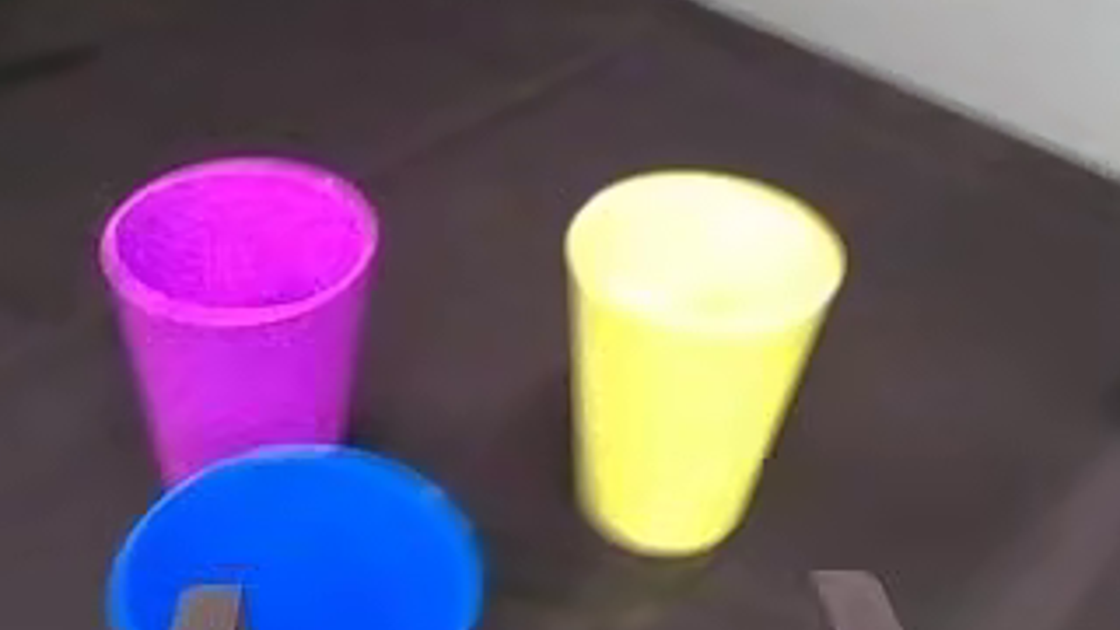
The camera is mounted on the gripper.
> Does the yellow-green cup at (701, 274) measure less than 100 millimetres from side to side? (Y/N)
Y.
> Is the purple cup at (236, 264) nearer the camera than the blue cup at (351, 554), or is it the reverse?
The blue cup is closer.
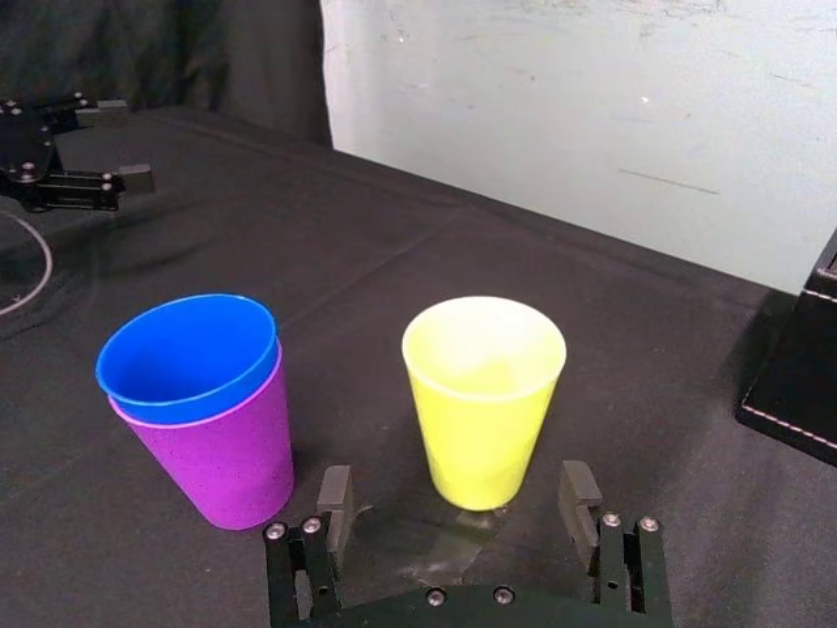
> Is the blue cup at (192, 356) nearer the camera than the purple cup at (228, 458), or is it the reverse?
The purple cup is closer.
